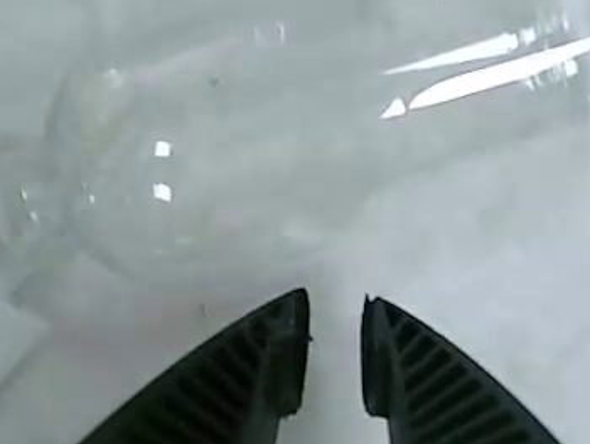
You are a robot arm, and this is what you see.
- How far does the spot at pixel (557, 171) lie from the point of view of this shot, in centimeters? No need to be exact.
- Roughly 15 cm
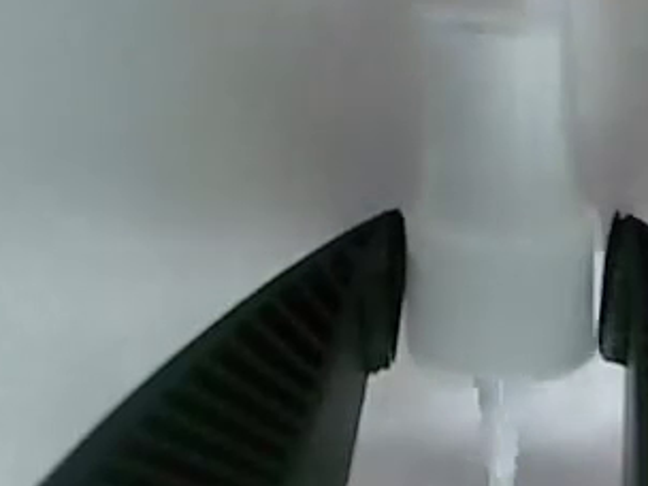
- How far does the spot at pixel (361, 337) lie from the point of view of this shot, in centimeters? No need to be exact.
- Roughly 12 cm
